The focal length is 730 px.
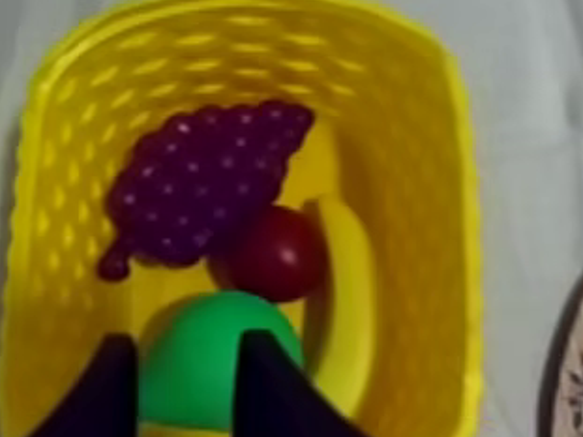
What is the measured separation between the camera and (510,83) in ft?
1.356

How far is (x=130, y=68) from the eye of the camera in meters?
0.339

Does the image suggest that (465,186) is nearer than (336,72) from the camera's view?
Yes

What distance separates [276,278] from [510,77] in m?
0.189

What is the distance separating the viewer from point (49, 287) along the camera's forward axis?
0.311 metres

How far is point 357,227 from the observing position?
0.368 meters

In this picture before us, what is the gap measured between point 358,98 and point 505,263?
123 millimetres

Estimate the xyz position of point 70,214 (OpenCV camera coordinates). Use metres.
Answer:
(-0.104, -0.001, 0.331)

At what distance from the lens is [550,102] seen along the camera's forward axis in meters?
0.409

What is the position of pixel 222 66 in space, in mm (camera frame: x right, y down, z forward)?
(-34, -76, 360)

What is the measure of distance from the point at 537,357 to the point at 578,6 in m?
0.215

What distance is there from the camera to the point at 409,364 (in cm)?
32.3

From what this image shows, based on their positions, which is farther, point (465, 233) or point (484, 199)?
point (484, 199)

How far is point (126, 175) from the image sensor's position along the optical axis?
363 mm

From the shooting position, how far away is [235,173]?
1.203 ft

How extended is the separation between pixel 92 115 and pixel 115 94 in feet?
0.053

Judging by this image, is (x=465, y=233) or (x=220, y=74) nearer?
(x=465, y=233)

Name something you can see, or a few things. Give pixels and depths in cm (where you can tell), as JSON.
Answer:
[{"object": "grapes", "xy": [205, 182], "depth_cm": 36.2}, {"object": "small red fruit", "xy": [274, 252], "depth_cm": 35.1}, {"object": "green pear", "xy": [195, 331]}, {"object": "banana", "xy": [349, 306], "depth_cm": 34.3}]
